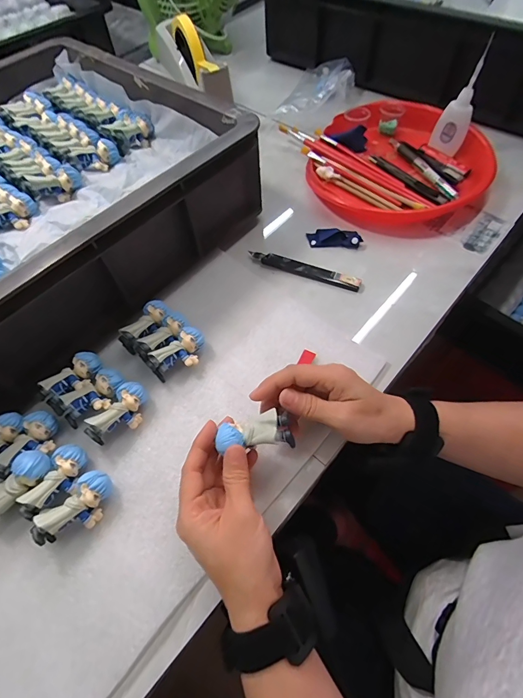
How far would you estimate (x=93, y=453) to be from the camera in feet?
1.082

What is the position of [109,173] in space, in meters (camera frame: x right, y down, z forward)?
(-0.191, -0.221, 0.444)

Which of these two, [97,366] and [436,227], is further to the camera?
[436,227]

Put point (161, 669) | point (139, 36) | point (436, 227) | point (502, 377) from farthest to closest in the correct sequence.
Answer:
point (139, 36) > point (502, 377) > point (436, 227) > point (161, 669)

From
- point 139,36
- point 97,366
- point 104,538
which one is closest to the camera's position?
point 104,538

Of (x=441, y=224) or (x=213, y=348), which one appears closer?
(x=213, y=348)

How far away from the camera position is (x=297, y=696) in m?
0.220

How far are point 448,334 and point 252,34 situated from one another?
706 millimetres

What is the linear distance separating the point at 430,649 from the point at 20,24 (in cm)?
121.3

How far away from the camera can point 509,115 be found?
0.519m

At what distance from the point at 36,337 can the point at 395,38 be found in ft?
2.189

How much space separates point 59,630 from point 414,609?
0.336 m

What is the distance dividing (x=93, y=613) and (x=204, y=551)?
0.363 ft

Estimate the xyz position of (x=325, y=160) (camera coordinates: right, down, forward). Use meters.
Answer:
(0.093, -0.273, 0.511)

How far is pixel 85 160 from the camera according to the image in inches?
17.33

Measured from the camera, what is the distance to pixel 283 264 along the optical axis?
42.8cm

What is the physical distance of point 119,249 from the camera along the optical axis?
0.339 meters

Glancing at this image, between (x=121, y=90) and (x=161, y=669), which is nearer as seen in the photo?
(x=161, y=669)

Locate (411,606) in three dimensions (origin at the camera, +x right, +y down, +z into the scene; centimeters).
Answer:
(16.1, 27.6, 38.0)

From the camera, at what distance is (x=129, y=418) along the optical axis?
1.087ft

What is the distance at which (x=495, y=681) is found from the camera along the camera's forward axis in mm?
194

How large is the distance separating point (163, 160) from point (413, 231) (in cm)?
33.5

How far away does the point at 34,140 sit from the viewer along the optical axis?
457 mm
